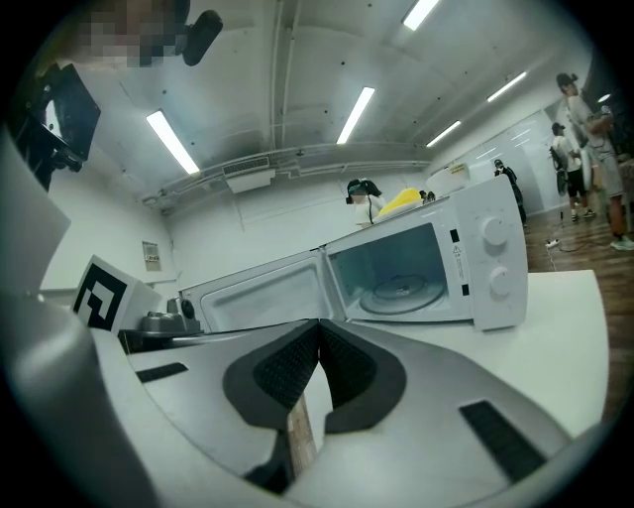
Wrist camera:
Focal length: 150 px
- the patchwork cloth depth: Not in this picture
